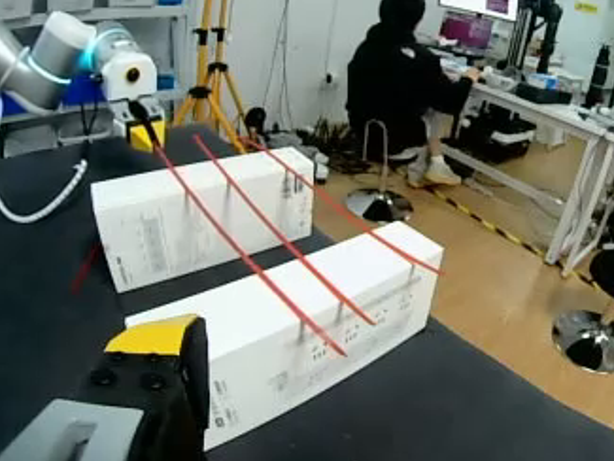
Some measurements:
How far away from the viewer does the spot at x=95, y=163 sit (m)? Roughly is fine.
Roughly 0.70 m.
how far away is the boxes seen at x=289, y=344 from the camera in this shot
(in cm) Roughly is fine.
Approximately 29 cm.
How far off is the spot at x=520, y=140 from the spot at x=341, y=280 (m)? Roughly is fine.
3.08 m
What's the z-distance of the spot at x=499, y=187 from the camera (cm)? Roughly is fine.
It's roughly 245 cm from the lens.
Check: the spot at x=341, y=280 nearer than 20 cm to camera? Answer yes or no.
No
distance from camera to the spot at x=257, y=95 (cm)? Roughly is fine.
Roughly 271 cm.
